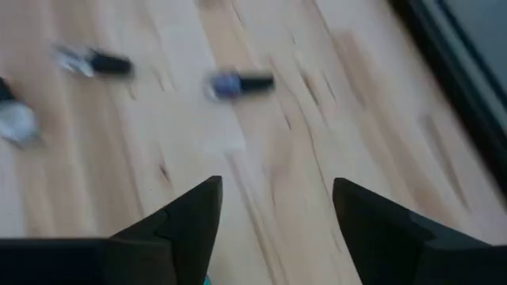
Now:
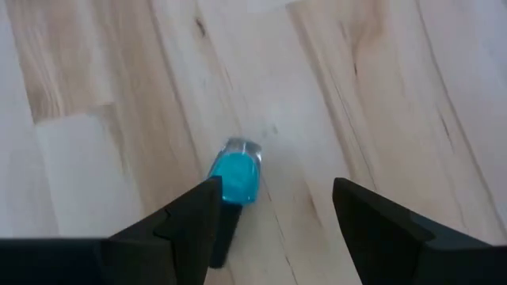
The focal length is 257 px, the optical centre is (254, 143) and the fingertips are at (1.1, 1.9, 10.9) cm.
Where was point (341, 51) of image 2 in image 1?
[263, 186]
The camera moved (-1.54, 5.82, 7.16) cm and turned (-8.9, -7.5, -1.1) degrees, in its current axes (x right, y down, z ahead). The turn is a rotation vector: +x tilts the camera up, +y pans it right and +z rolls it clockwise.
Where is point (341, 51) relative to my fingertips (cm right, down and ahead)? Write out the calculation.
Match in image 1: (263, 186)
Lens distortion: small
With the camera's turn undone = (263, 186) rotated by (8.9, 7.5, 1.1) degrees = (296, 146)
Parallax in y = 146 - 51 = 95 px
Pixels from centre = 146 - 143 = 3 px
Depth = (focal length * move down - pixels from centre * move ahead) / parallax = (257 * 5.82 - 3 * 7.16) / 95 = (1495.74 - 21.48) / 95 = 1474.26 / 95 = 15.5 cm
Right of the camera = (x - centre x) * depth / focal length = (341 - 254) * 15.5 / 257 = 5.2 cm
Down from the camera = (y - centre y) * depth / focal length = (51 - 143) * 15.5 / 257 = -5.5 cm
From the fingertips = (right, down, depth) - fingertips = (5.2, -5.5, 15.5) - (1.1, 1.9, 10.9) = (4.1, -7.4, 4.6) cm
Between the fingers? no
